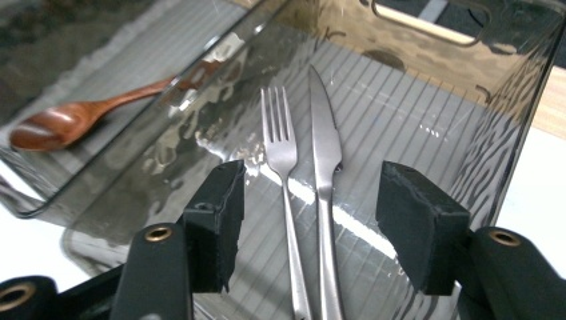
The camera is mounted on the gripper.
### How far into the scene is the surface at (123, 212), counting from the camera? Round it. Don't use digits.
Sixteen centimetres

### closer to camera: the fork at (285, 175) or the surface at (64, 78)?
The fork at (285, 175)

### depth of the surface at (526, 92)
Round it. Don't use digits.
Sixteen centimetres

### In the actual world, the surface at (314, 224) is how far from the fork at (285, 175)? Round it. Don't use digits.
Four centimetres

